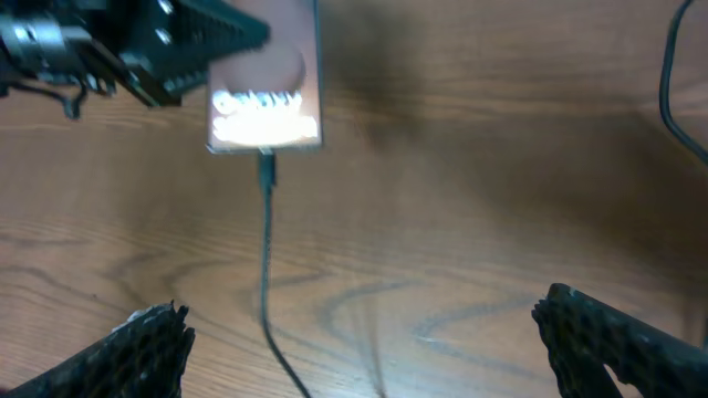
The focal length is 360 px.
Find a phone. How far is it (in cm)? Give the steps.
Position in the image: (263, 97)
Endpoints: (209, 76), (320, 76)
Size in the image = 320 - 209 = 111 px
True size: about 7.4 cm
Distance = focal length * true size / size in the image = 360 * 7.4 / 111 = 24.0 cm
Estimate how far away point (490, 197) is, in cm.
35.3
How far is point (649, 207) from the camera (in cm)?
30.9
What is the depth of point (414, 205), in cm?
37.4
